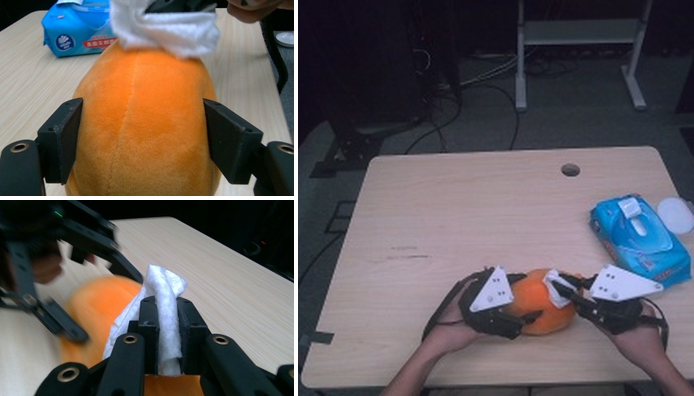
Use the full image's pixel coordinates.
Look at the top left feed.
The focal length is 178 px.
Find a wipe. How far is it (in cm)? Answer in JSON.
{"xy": [163, 28], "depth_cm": 8.9}
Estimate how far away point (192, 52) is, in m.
0.098
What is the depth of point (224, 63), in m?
0.254
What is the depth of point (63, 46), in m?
0.306
